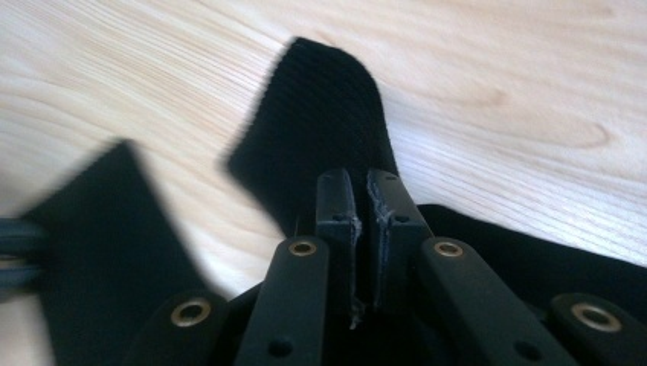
### Depth to the black sock at pixel column 328, row 115, please.
[a] 5 inches
[b] 9 inches
[a] 5 inches

### What is the true 3D distance from the point at column 505, row 20 to the black sock at pixel column 328, row 115?
[a] 4 inches
[b] 15 inches
[c] 8 inches
[a] 4 inches

### How far into the scene is the point at column 316, row 119, counting from the camera?
[a] 1 inch
[b] 3 inches
[c] 5 inches
[c] 5 inches

